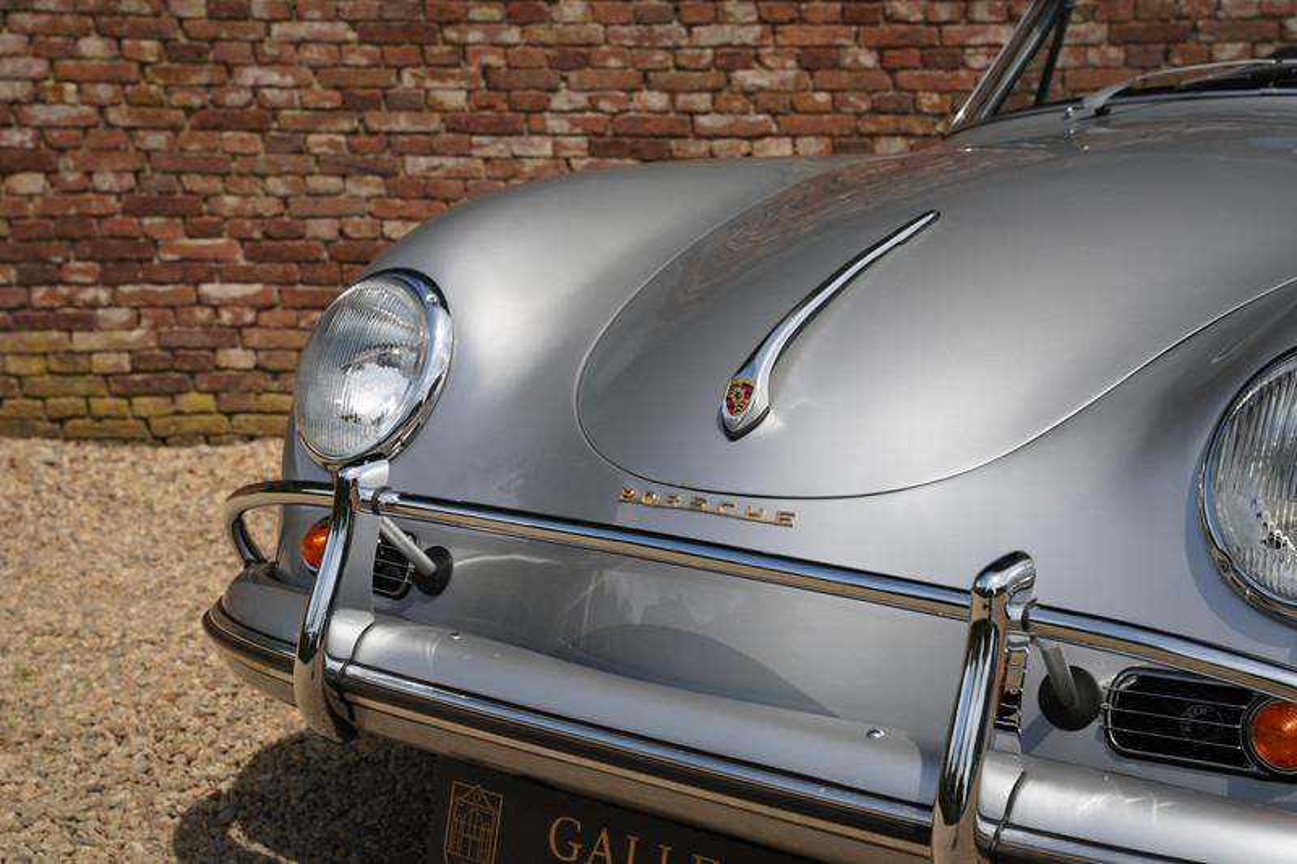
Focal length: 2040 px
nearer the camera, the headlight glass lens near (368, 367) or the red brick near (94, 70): The headlight glass lens
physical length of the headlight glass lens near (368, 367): 0.6 ft
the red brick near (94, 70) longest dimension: 0.6 ft
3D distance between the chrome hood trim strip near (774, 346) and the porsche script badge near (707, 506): 0.6 ft
